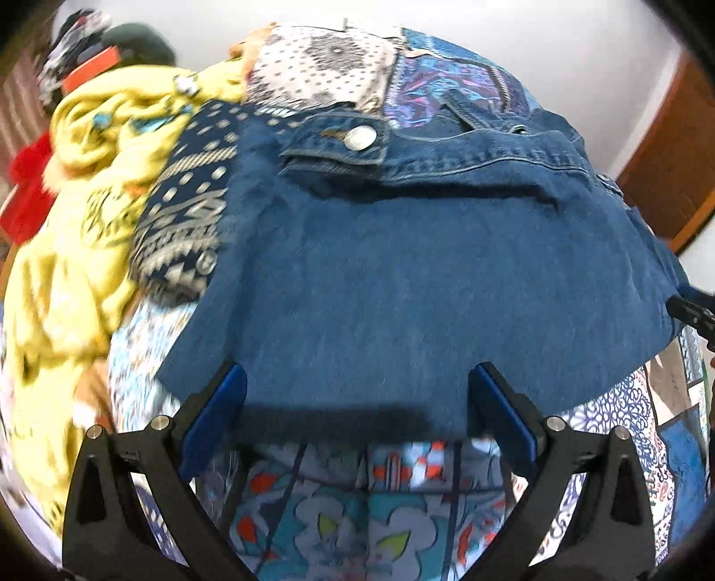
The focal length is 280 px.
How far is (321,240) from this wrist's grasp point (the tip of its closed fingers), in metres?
0.067

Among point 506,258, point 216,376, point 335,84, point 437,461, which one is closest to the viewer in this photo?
point 216,376

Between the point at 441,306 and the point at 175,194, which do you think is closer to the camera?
the point at 441,306

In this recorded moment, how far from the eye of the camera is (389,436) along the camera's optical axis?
103mm

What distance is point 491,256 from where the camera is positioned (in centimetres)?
14.4

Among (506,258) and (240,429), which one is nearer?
(240,429)

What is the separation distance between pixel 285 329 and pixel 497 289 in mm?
110

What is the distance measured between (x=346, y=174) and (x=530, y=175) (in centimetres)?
12.9

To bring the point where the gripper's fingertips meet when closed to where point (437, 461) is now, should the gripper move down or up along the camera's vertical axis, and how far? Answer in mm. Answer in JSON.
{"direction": "down", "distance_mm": 52}

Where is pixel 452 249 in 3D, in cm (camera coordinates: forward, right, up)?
(14.7, 5.3, 2.2)

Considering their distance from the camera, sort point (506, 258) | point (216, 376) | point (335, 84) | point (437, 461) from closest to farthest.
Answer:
point (216, 376) → point (437, 461) → point (506, 258) → point (335, 84)

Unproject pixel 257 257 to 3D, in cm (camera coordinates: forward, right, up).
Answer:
(13.6, -5.3, 1.6)

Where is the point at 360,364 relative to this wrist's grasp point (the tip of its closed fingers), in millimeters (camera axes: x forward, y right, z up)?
(-13, 1, 2)

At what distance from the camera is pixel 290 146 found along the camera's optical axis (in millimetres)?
160

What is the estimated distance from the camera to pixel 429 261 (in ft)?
0.473

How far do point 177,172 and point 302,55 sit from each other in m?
0.302

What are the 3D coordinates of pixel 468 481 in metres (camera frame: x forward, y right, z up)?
(0.103, 0.054, -0.095)

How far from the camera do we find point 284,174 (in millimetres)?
163

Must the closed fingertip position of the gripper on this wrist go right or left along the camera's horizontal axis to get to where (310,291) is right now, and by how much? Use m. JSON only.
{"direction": "left", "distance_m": 0.023}

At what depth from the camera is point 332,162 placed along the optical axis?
0.505 feet

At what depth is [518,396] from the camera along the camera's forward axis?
7.6 cm

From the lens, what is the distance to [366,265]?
0.467 feet

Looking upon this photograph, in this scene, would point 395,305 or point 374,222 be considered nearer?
point 395,305

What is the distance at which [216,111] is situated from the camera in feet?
0.706

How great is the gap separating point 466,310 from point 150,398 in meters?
0.201

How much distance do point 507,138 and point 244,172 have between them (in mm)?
193

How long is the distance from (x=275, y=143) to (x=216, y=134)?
8.0 centimetres
